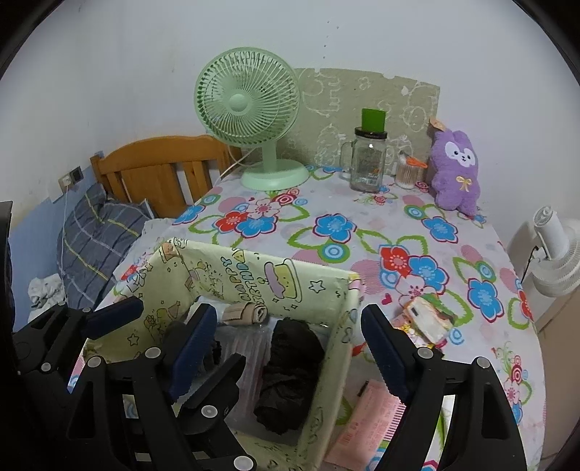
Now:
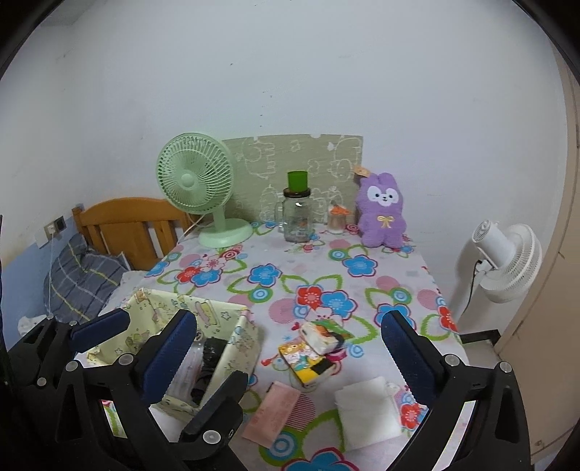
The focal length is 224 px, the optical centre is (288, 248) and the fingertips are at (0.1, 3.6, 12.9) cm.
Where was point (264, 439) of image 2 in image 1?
[356, 462]
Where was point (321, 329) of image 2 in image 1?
[434, 307]
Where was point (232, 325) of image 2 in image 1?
[325, 301]
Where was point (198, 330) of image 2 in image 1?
[260, 305]
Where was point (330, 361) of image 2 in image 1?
[436, 350]
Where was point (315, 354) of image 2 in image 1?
[424, 342]
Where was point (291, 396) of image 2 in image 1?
[391, 400]
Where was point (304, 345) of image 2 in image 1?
[407, 328]
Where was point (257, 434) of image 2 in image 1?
[348, 456]
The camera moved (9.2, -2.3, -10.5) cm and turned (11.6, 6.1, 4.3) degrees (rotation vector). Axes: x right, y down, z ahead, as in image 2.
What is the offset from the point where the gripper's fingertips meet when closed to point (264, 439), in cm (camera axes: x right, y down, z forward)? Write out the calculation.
In image 1: (356, 462)
Lens distortion: too large to triangulate
Estimated depth ≈ 19.2 cm
Right of the camera ≈ -2.8 cm
Down from the camera ≈ 22.7 cm
Offset = (right, down, depth) - fingertips = (-2.8, 22.7, 19.2) - (0.1, 3.6, 12.9) = (-2.9, 19.1, 6.3) cm
If I closed now, would that point be between the fingertips? no
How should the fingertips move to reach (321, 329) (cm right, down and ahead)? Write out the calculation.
In image 1: (434, 307)
Lens distortion: too large to triangulate
Estimated depth ≈ 29.9 cm
Right of the camera ≈ 4.7 cm
Down from the camera ≈ 11.4 cm
Offset = (right, down, depth) - fingertips = (4.7, 11.4, 29.9) - (0.1, 3.6, 12.9) = (4.6, 7.8, 17.0) cm
If I closed now, would that point be between the fingertips? no
